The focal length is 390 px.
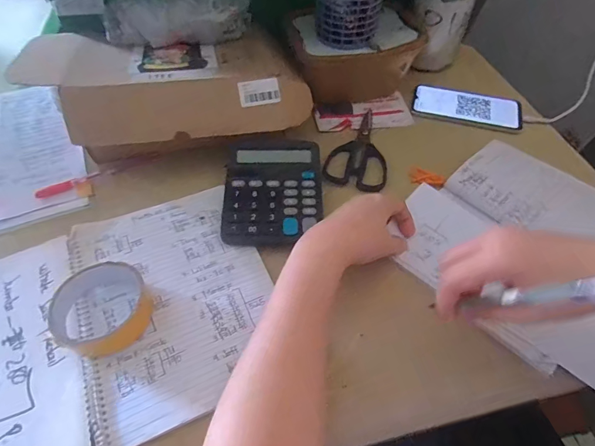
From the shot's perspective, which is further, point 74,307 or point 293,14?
point 293,14

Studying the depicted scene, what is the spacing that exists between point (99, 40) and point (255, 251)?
0.394 m

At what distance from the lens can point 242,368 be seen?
303 mm

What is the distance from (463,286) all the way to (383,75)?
400 mm

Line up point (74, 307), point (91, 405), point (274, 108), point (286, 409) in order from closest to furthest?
point (286, 409)
point (91, 405)
point (74, 307)
point (274, 108)

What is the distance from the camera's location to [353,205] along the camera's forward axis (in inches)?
15.59

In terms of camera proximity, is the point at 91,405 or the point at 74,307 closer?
the point at 91,405

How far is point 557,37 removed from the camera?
1017 mm

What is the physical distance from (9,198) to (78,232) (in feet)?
0.402

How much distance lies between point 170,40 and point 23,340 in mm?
410

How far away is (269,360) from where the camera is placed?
0.299 meters

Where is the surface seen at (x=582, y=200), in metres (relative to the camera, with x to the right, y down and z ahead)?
(0.316, -0.025, 0.431)

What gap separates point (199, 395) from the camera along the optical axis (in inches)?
13.56

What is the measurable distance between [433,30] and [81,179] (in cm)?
56.4

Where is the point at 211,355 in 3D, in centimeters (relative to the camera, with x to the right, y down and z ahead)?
(-8.0, 12.3, 36.3)

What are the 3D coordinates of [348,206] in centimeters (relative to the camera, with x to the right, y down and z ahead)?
(5.2, -1.6, 39.5)

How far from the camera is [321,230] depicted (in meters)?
0.368

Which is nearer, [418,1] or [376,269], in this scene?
[376,269]

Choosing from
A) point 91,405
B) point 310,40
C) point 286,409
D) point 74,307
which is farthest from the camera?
point 310,40

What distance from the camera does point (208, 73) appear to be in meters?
0.486

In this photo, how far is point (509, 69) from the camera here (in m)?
1.175

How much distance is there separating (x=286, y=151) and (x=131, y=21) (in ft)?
0.915

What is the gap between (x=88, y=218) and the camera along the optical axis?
0.479m
